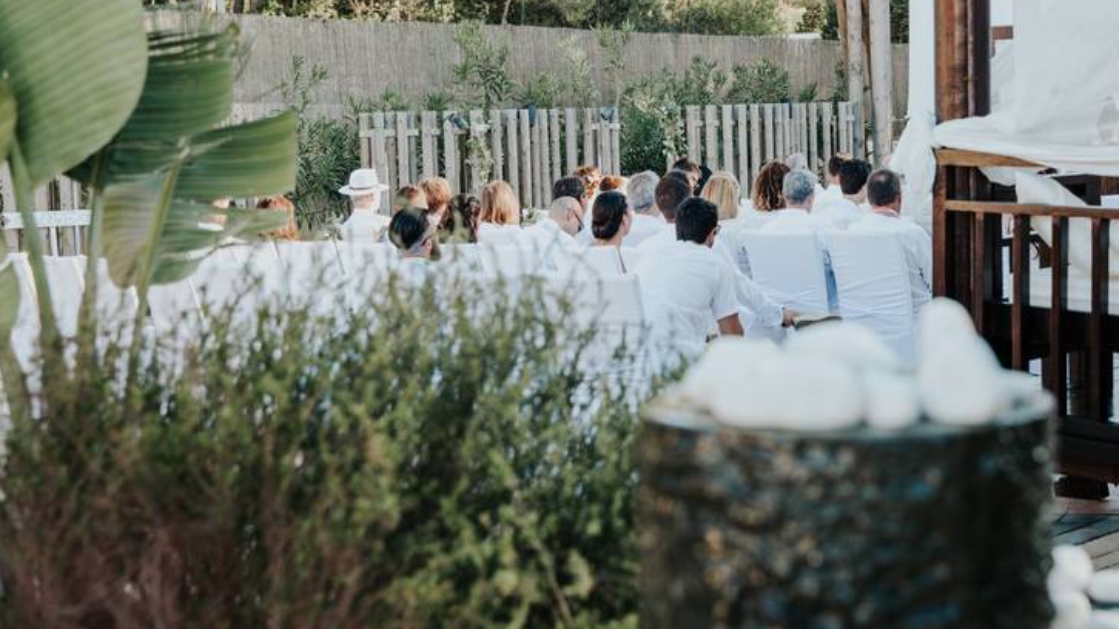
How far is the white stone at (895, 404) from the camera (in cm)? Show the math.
Opposite edges: (892, 373), (892, 430)
Real size ≈ 7.2 cm
Size in the image = 430 - 373 = 57 px
Focal length ≈ 1500 px
Depth = focal length × real size / size in the image = 1500 × 7.2 / 57 = 189.5 cm
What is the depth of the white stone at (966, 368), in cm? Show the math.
Opposite edges: (949, 298), (949, 425)
Real size ≈ 16.4 cm
Size in the image = 425 - 298 = 127 px
Depth = focal length × real size / size in the image = 1500 × 16.4 / 127 = 193.7 cm
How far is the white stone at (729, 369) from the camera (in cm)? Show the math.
Opposite edges: (693, 407), (770, 341)
Real size ≈ 14.1 cm
Size in the image = √((770 - 693)² + (407 - 341)²) = 101 px
Depth = focal length × real size / size in the image = 1500 × 14.1 / 101 = 209.4 cm
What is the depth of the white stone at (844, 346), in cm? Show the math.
Opposite edges: (786, 336), (905, 367)
Real size ≈ 17.8 cm
Size in the image = √((905 - 786)² + (367 - 336)²) = 123 px
Depth = focal length × real size / size in the image = 1500 × 17.8 / 123 = 217.1 cm
